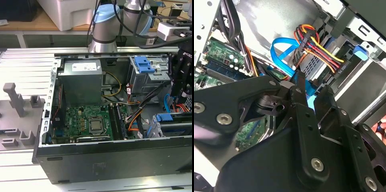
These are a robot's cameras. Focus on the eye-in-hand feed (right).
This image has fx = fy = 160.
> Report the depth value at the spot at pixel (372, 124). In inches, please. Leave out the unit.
8.2
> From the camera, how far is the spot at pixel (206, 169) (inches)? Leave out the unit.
2.6
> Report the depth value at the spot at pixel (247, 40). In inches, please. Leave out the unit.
12.0
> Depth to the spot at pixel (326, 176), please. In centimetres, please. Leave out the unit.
6.2
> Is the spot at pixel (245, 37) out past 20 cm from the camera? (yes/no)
yes
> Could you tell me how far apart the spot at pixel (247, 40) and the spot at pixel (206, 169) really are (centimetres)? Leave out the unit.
27.9
